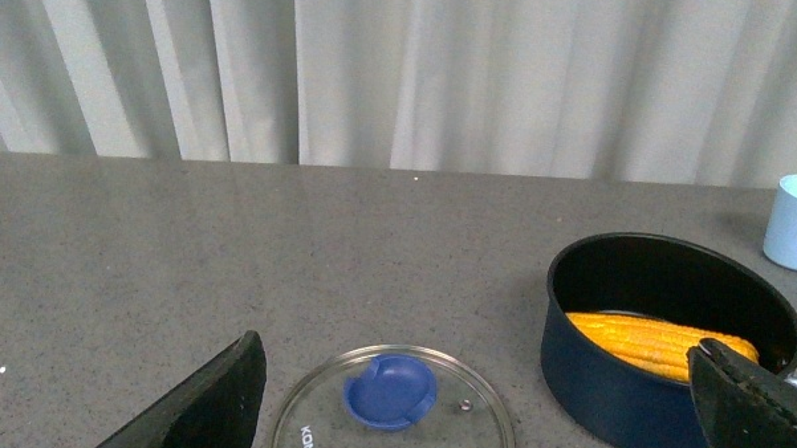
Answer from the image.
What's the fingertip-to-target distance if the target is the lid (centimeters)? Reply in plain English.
From the fingertips, the distance to the lid comes to 28.0 cm.

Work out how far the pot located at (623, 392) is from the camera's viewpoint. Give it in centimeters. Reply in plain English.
The pot sits 32.7 cm from the camera.

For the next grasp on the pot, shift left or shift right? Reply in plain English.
From the hand's current position, the pot is to the right.

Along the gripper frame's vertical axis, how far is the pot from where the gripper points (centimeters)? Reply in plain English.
According to the wrist camera, the pot sits relative to the claw's center line at 17.5 cm down.

